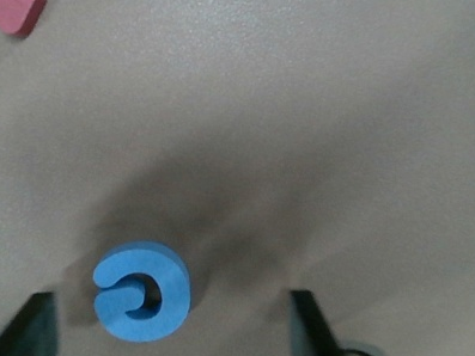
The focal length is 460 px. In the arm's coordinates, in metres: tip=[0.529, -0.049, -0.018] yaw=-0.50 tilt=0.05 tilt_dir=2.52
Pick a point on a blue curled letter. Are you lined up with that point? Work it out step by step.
Blue curled letter: pixel (131, 321)
Spot straight below the gripper: (173, 303)
Error right in the image ≈ -0.012 m
Error up in the image ≈ 0.003 m
Image right, in the arm's axes = (cos(yaw), sin(yaw)) = (cos(-0.50), sin(-0.50)) = (0.878, -0.479)
Image up, in the arm's axes = (-sin(yaw), cos(yaw)) = (0.479, 0.878)
Move = error right × image right + error up × image up = -0.012 × (0.878, -0.479) + 0.003 × (0.479, 0.878) = (-0.009, 0.008) m
Target = tip + move = (0.529, -0.049) + (-0.009, 0.008) = (0.520, -0.041) m
Length of the move = √((-0.009)² + 0.008²) = 0.012 m
Lined up (within 0.02 m)? 0.012 < 0.02, so yes
